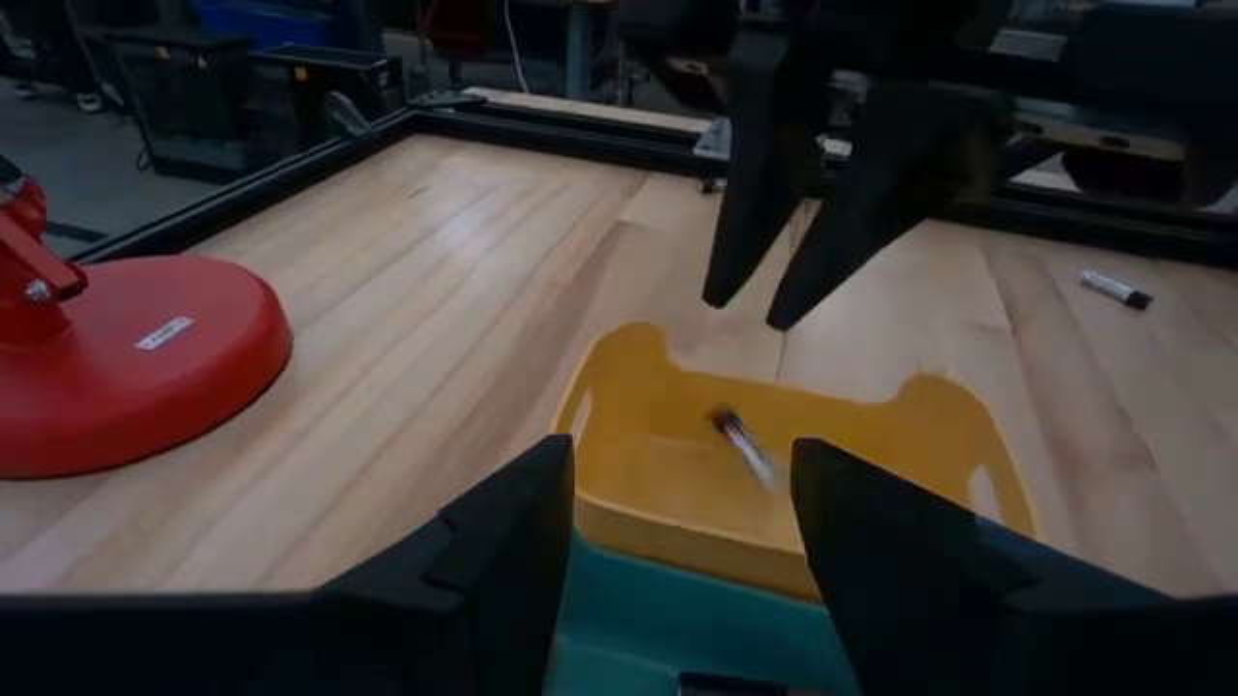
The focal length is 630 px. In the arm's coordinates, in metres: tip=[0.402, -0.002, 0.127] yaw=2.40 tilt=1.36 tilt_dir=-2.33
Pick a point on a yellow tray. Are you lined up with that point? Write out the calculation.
Yellow tray: at (660, 484)
Spot straight below the gripper: below the picture
Error right in the picture ≈ 0.016 m
Error up in the picture ≈ 0.114 m
Picture right, in the arm's axes = (cos(yaw), sin(yaw)) = (cos(2.40), sin(2.40)) = (-0.737, 0.675)
Picture up, in the arm's axes = (-sin(yaw), cos(yaw)) = (-0.675, -0.737)
Move = error right × picture right + error up × picture up = 0.016 × (-0.737, 0.675) + 0.114 × (-0.675, -0.737) = (-0.089, -0.073) m
Goal = tip + move = (0.402, -0.002) + (-0.089, -0.073) = (0.313, -0.075) m
Length of the move = √((-0.089)² + (-0.073)²) = 0.115 m
Lined up (within 0.02 m)? 0.115 ≥ 0.02, so no
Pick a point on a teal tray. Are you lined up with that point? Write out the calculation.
Teal tray: at (660, 621)
Spot straight below the gripper: below the picture
Error right in the picture ≈ 0.012 m
Error up in the picture ≈ 0.043 m
Picture right, in the arm's axes = (cos(yaw), sin(yaw)) = (cos(2.40), sin(2.40)) = (-0.737, 0.675)
Picture up, in the arm's axes = (-sin(yaw), cos(yaw)) = (-0.675, -0.737)
Move = error right × picture right + error up × picture up = 0.012 × (-0.737, 0.675) + 0.043 × (-0.675, -0.737) = (-0.038, -0.024) m
Goal = tip + move = (0.402, -0.002) + (-0.038, -0.024) = (0.364, -0.026) m
Length of the move = √((-0.038)² + (-0.024)²) = 0.045 m
Lined up (within 0.02 m)? 0.045 ≥ 0.02, so no
